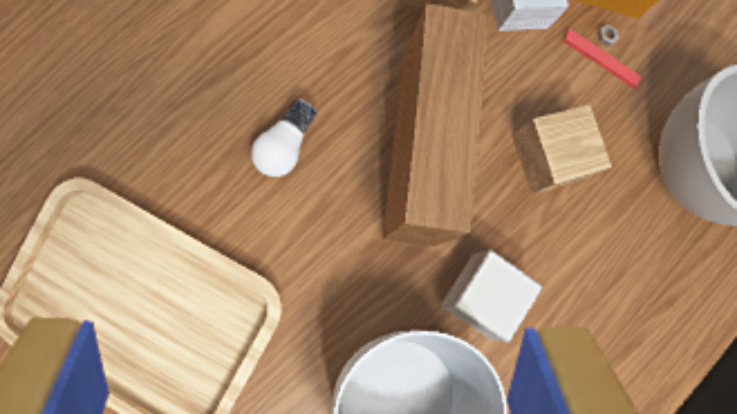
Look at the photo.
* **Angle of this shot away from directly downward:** 11°
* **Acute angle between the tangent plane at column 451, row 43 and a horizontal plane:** 0°
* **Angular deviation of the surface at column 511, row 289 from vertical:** 90°
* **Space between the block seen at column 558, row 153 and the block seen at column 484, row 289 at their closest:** 5.4 cm
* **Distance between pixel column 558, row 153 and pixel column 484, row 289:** 9.3 cm
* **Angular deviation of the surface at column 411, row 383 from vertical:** 90°
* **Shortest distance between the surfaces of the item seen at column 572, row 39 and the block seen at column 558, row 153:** 5.2 cm
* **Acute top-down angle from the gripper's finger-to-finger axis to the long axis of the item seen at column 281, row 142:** 58°
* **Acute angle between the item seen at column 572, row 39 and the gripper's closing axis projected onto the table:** 29°
